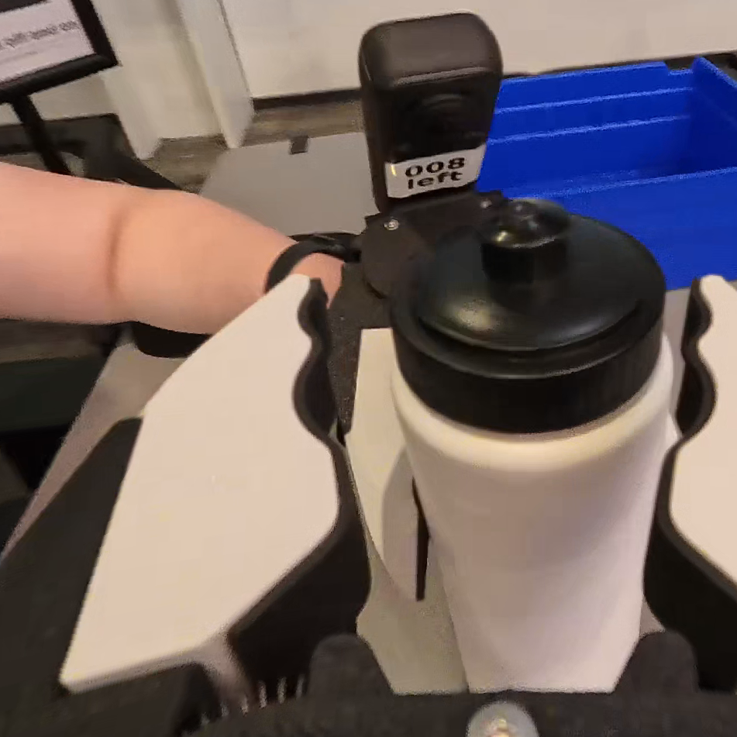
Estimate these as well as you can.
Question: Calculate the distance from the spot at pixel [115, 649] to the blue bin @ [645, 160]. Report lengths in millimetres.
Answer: 598 millimetres

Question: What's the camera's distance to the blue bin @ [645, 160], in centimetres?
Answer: 53.9 centimetres

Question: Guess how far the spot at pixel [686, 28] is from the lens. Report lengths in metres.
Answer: 2.462 metres

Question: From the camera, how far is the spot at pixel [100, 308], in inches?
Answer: 19.1 inches

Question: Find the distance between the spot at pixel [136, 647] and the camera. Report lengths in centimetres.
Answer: 7.1 centimetres

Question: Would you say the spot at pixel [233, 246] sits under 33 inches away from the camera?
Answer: Yes

